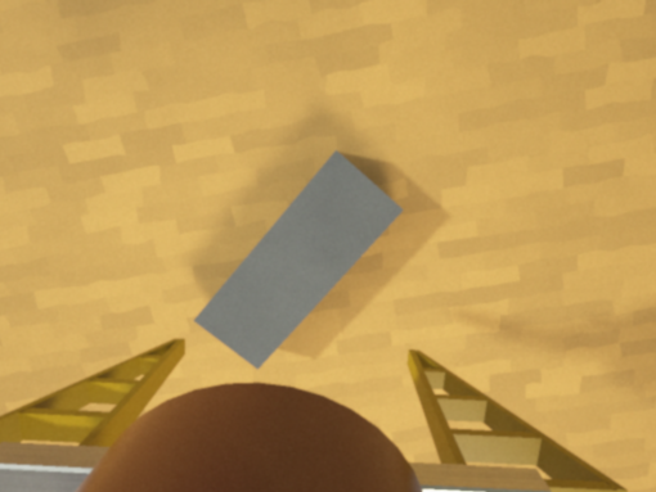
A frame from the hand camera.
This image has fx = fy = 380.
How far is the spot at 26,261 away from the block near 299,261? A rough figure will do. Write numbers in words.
Seventeen centimetres.
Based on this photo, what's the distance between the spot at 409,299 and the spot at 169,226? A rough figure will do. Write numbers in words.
Fifteen centimetres.
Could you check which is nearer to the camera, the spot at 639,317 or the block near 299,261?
The block near 299,261.
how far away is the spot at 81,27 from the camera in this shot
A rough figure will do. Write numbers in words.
Twenty centimetres.
